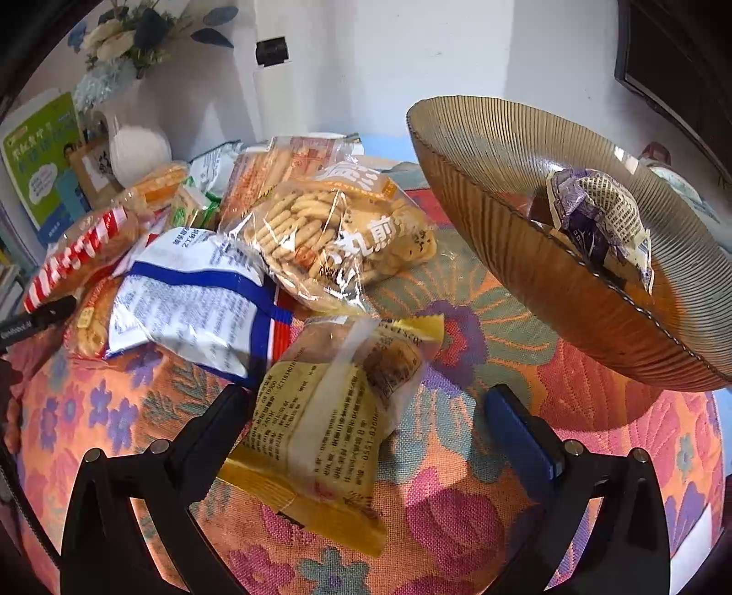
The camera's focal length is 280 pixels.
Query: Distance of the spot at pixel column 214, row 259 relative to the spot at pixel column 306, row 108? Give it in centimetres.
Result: 27.8 cm.
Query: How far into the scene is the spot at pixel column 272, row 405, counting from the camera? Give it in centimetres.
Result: 8.0 cm.
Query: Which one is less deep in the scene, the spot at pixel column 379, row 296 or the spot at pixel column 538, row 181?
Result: The spot at pixel column 379, row 296.
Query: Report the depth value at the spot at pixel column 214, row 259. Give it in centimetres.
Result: 11.4 cm.
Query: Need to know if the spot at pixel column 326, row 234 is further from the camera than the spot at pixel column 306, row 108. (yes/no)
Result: No.
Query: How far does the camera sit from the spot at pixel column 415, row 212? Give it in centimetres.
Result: 12.9 cm.
